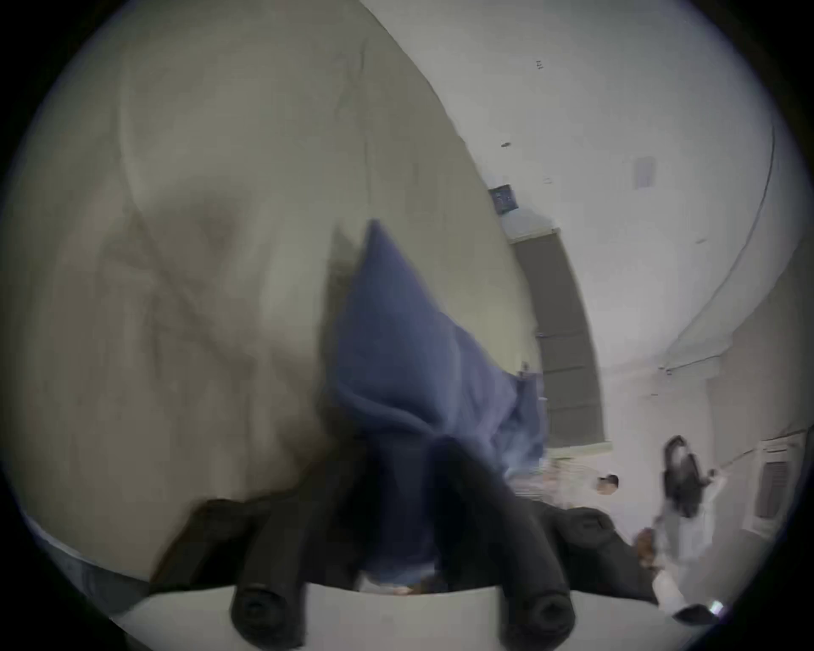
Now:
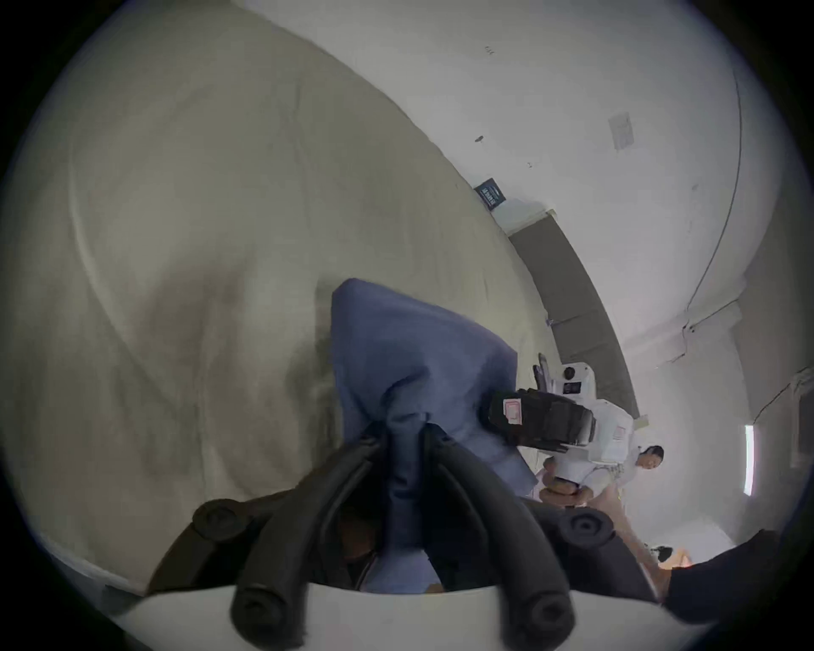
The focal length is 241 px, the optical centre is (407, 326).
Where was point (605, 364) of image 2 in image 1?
[580, 386]
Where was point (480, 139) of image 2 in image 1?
[506, 145]
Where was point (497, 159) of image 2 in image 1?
[519, 167]
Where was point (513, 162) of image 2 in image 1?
[533, 174]
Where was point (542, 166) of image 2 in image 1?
[559, 184]
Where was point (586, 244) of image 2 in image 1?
[584, 268]
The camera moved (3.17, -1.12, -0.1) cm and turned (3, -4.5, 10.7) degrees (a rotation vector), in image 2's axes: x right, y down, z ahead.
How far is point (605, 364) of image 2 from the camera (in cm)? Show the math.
Same point in image 1: (580, 386)
Lens distortion: too large to triangulate
Estimated depth: about 74.3 cm
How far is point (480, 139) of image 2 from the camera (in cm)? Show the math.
Same point in image 1: (506, 145)
Lens distortion: too large to triangulate
Estimated depth: about 84.5 cm
